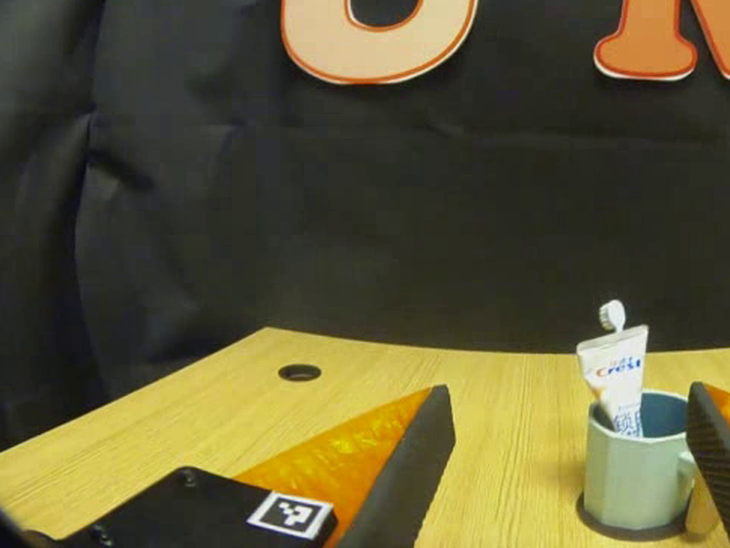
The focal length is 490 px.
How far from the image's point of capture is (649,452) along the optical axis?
0.770 ft

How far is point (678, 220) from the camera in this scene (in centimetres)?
47.6

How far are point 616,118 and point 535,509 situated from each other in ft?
1.516

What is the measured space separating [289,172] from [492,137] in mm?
279

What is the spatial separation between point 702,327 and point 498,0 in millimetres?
541

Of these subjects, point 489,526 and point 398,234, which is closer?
point 489,526

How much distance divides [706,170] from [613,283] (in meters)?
0.200

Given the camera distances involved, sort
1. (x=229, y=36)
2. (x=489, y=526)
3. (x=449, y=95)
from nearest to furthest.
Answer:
(x=489, y=526)
(x=449, y=95)
(x=229, y=36)

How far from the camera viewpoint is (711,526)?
230 mm

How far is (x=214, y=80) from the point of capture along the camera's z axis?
2.025 feet

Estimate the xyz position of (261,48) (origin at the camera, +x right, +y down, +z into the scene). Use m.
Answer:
(-0.169, -0.325, 0.593)

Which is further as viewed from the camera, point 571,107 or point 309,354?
point 309,354

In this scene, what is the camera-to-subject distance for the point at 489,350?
25.31 inches

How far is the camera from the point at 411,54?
501 millimetres

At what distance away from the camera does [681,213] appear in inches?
18.55

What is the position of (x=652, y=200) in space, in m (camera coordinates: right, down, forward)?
(0.330, -0.091, 0.479)

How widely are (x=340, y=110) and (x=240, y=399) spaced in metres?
0.410

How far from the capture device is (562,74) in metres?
0.453

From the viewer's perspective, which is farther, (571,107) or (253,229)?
(253,229)

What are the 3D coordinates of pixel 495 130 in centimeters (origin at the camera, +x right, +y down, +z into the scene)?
(14.4, -18.6, 51.1)

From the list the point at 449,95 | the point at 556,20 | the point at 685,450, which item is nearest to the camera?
the point at 685,450

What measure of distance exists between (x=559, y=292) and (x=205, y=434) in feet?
1.530

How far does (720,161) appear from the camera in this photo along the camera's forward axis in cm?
42.7
